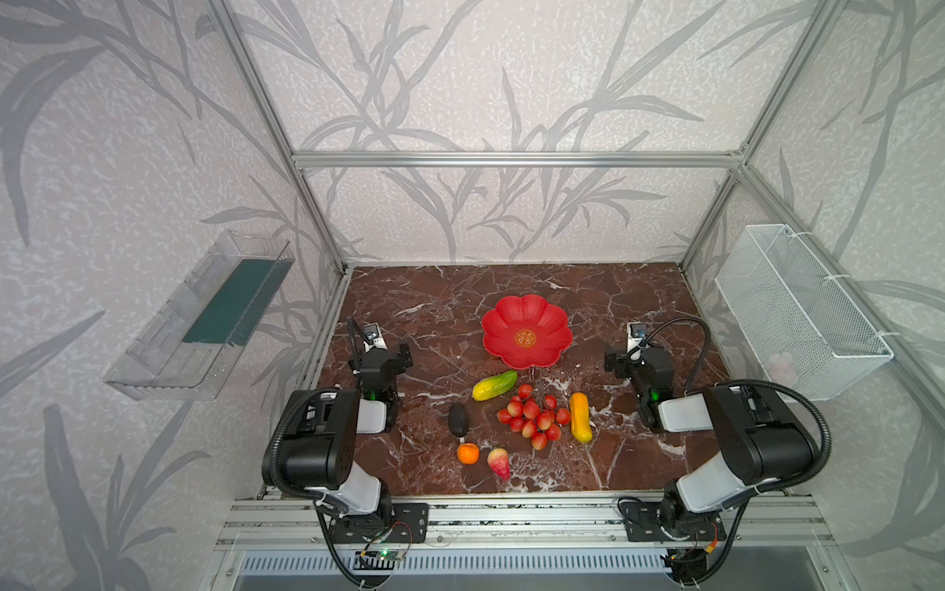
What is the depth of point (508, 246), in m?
1.222
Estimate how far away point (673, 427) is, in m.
0.673
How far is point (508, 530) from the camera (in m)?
0.749
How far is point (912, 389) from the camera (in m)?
0.570
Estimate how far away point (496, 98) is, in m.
0.870
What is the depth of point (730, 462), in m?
0.496
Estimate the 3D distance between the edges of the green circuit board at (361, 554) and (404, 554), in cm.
8.5
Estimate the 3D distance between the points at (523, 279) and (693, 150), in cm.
59.8
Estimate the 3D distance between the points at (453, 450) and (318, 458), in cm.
44.6
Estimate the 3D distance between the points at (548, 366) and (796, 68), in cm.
88.1
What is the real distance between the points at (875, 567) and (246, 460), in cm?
128.2
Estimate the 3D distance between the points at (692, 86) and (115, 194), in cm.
112.7
